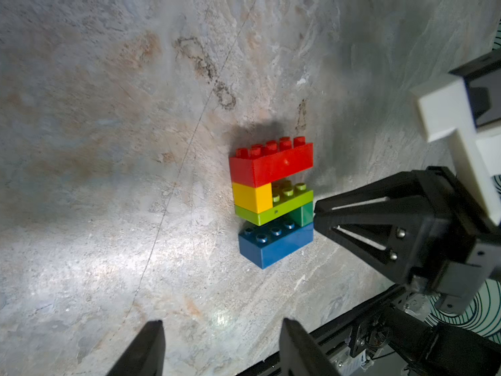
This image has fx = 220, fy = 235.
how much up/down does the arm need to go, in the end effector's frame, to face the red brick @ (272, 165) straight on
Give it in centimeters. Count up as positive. +3.6
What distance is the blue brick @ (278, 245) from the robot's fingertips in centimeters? 10.9
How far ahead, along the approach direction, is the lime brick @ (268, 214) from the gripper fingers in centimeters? 9.3
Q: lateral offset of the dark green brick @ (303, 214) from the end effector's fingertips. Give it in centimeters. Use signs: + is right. +7.3
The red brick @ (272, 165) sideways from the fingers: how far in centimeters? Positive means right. +3.9
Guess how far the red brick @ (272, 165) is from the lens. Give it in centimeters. 16.9
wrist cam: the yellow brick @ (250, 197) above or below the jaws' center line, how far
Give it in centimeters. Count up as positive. +1.4
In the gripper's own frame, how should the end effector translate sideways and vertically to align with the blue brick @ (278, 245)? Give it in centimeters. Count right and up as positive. (+4.9, -2.8)
